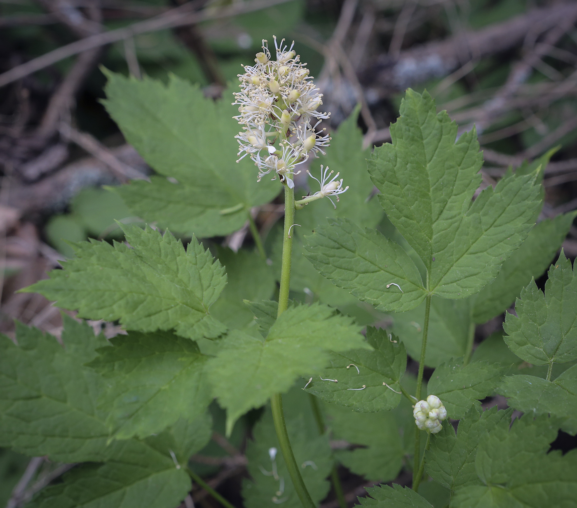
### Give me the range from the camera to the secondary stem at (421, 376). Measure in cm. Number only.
18.4

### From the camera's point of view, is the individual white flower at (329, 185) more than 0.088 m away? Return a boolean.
true

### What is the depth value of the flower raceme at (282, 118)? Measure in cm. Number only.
17.9

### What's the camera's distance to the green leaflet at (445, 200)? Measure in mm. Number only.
188

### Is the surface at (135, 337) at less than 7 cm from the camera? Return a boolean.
false

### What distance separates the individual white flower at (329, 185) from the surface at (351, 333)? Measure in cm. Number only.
5.4

